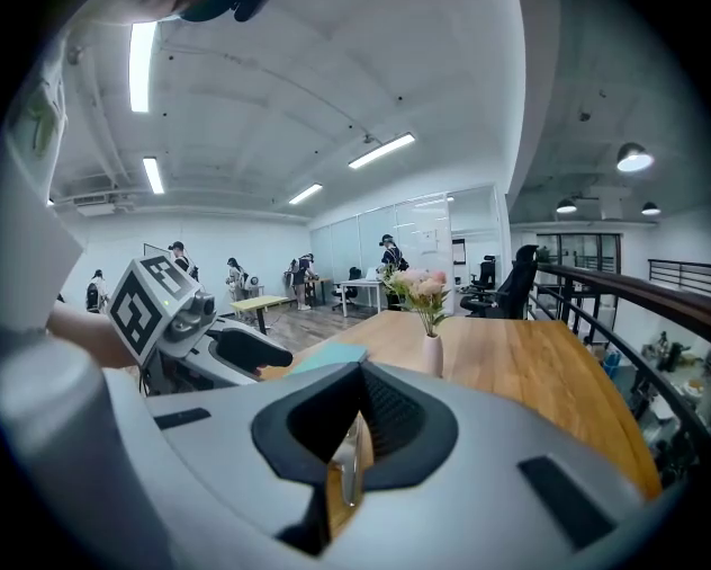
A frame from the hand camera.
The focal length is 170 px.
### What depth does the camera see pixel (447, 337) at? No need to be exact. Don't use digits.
Two feet.

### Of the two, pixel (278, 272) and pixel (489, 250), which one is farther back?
Pixel (278, 272).

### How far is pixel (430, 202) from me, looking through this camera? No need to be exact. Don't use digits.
Nine feet.

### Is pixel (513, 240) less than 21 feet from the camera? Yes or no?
Yes.

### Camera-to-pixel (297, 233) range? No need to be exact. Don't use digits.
Seventeen feet.

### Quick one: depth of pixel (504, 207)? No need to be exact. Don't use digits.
Six feet.

